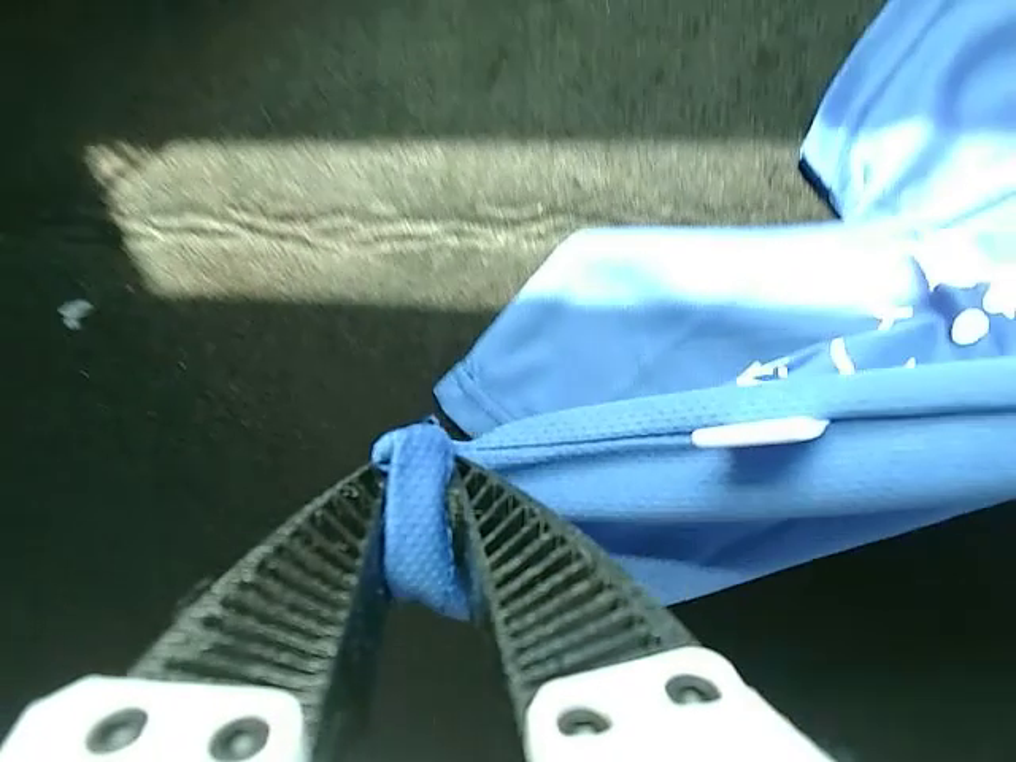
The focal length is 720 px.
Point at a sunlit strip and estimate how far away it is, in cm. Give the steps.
Location: (399, 223)
Endpoints: (456, 138), (456, 310)
Apparent size = 310 − 138 = 172 px
Physical size ≈ 7.0 cm
Depth = focal length × physical size / apparent size = 720 × 7.0 / 172 = 29.3 cm
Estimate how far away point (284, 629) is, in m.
0.089
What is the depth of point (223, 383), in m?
0.317
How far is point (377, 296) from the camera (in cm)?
30.5
